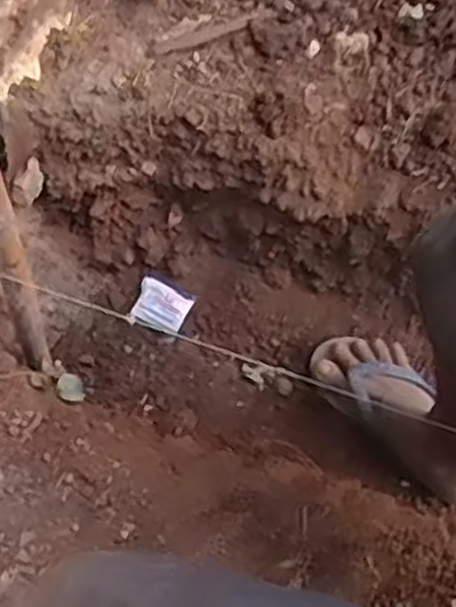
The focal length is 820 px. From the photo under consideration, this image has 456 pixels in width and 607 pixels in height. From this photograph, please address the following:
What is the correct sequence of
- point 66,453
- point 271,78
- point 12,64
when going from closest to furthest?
point 66,453, point 12,64, point 271,78

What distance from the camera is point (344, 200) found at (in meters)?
1.038

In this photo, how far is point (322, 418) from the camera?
113.6cm

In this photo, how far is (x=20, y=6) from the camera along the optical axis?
960mm

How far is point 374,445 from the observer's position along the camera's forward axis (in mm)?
1116

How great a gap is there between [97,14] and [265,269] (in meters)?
0.405

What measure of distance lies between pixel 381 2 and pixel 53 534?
0.758 m

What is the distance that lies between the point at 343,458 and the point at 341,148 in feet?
1.343

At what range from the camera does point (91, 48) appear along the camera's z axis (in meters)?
0.967

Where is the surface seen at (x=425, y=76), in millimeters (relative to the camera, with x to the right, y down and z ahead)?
(242, -280, 1039)

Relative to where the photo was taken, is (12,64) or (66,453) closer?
(66,453)

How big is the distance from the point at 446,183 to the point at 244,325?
342 mm

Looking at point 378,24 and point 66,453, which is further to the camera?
point 378,24

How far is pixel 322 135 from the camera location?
1020 mm

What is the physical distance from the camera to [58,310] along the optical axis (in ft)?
3.686

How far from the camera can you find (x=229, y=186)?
3.453ft

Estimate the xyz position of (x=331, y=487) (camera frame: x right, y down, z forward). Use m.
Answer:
(0.108, 0.196, 0.886)

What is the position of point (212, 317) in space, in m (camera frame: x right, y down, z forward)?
(-0.023, 0.021, 1.172)

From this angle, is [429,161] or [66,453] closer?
[66,453]

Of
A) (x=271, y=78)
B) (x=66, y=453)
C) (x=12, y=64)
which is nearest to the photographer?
(x=66, y=453)

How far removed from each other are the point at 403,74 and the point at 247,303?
366 mm

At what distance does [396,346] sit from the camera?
1155mm

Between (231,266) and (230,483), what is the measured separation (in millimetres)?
378
